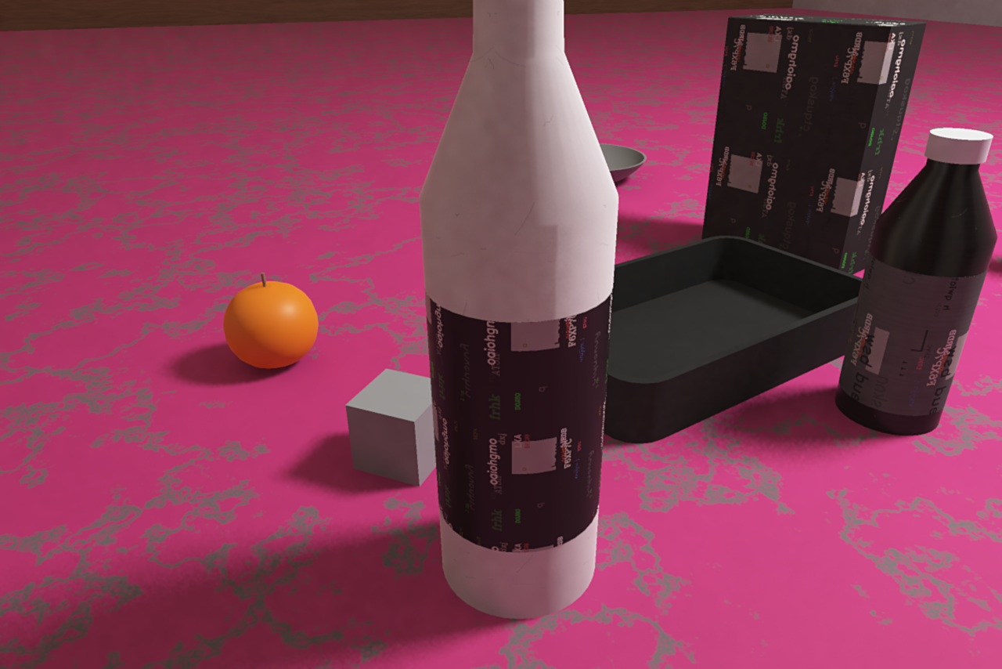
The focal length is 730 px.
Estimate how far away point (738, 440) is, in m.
0.449
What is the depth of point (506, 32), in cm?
23.8
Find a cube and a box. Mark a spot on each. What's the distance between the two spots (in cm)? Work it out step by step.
Cube: at (393, 428), depth: about 40.2 cm
Box: at (809, 131), depth: about 64.3 cm
Offset across the image: about 40.5 cm
Depth offset = 64.3 - 40.2 = 24.1 cm
Straight-line distance = sqrt(offset across the image^2 + depth offset^2) = sqrt(40.5^2 + 24.1^2) = 47.1 cm
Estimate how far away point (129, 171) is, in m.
1.051
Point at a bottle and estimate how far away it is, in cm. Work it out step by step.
Position in the image: (920, 291)
Edges: (874, 430), (968, 129)
Apparent size = sqrt((968 - 874)^2 + (430 - 129)^2) = 315 px
Physical size: about 18.3 cm
Depth = focal length * physical size / apparent size = 730 * 18.3 / 315 = 42.4 cm
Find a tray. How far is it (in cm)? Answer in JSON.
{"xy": [711, 318], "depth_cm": 59.5}
